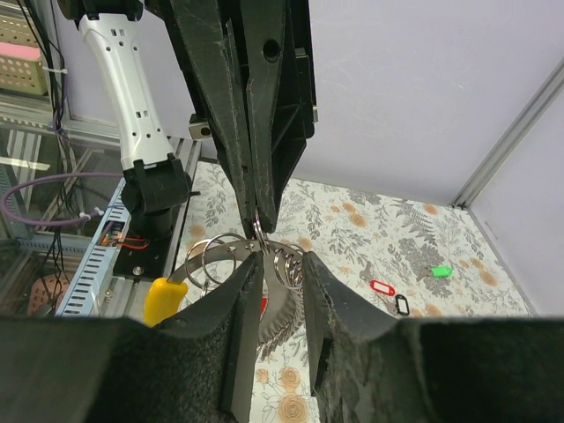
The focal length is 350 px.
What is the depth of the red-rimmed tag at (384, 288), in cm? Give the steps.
Real size ~ 4.7 cm
Edges: (370, 284), (395, 292)
Size in pixels = sqrt((395 - 370)**2 + (292 - 284)**2) = 26 px
Depth = focal length * real size / size in pixels = 350 * 4.7 / 26 = 63.3 cm
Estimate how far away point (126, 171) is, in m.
0.47
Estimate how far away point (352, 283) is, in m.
0.62
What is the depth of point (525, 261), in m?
0.76
